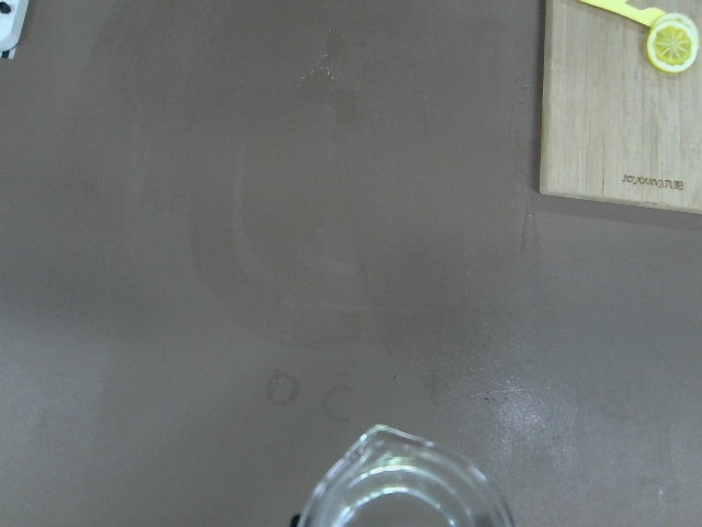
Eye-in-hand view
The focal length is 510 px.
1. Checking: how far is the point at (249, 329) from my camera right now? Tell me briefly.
The depth is 0.505 m.
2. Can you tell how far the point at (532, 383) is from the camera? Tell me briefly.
About 0.521 m from the camera.
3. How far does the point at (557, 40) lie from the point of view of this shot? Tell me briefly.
It's about 0.569 m away.
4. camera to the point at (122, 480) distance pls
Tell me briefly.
Roughly 0.471 m.
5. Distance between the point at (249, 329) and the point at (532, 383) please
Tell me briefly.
Around 0.293 m, point to point.
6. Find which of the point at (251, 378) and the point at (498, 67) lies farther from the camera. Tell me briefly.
It would be the point at (498, 67).
